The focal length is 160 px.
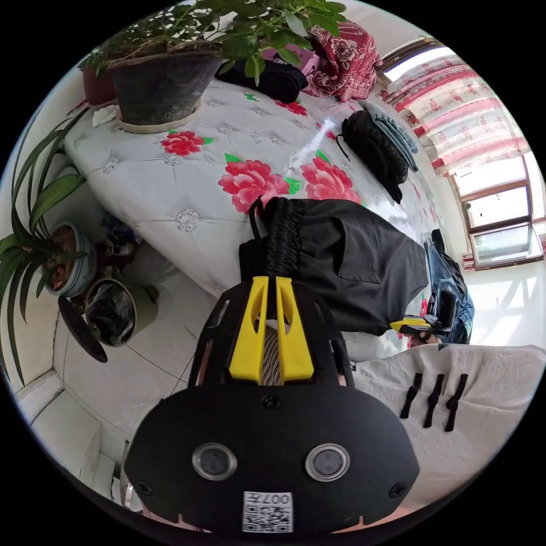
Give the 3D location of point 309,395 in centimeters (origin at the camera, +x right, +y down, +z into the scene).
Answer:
(1.3, 4.2, 4.8)

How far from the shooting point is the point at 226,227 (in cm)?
23.5

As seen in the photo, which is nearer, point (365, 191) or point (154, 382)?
point (365, 191)

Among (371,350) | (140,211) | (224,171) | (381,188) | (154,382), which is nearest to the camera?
(140,211)

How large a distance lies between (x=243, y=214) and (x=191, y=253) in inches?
4.08

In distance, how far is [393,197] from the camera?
554 mm

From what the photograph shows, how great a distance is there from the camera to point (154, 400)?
2.424ft

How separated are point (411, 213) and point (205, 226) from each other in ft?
3.602

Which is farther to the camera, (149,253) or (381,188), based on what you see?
(149,253)

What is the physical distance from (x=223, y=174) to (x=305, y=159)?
0.225m

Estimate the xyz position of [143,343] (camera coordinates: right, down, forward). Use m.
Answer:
(-0.861, 0.426, 0.784)

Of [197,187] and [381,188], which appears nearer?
[197,187]

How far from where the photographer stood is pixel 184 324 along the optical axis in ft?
3.020

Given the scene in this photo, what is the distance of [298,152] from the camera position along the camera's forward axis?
1.085 ft

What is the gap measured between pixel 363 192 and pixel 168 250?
559mm

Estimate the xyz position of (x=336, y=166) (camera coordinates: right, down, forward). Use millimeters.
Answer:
(185, -332, 389)

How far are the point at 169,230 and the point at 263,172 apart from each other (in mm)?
211

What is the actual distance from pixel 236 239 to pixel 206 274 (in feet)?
0.237

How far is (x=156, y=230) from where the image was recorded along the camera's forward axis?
0.653 ft

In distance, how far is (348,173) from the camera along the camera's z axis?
0.414 meters

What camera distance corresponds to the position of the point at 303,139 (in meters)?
0.348

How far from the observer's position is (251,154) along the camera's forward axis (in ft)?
0.900

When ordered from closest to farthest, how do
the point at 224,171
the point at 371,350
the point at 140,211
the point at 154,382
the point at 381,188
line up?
the point at 140,211
the point at 224,171
the point at 371,350
the point at 381,188
the point at 154,382
